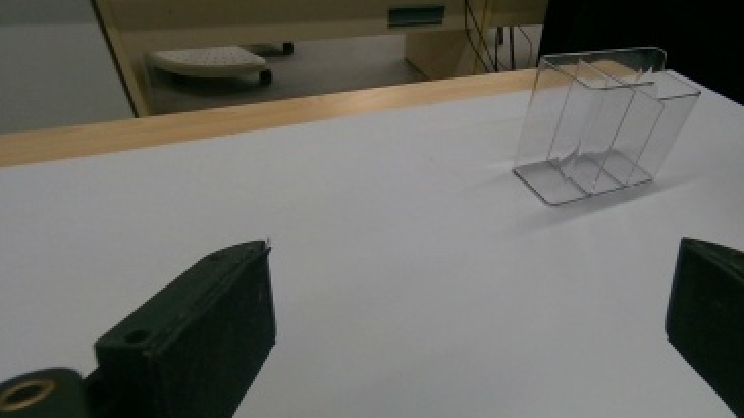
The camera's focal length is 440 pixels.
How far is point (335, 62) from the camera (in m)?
1.94
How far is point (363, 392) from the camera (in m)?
0.22
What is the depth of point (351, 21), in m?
1.41
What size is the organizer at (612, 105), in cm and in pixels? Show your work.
True size: about 13.3 cm
Opposite edges: (523, 132), (686, 118)
Size in pixels = sqrt((686 - 523)^2 + (132 - 118)^2) = 164 px
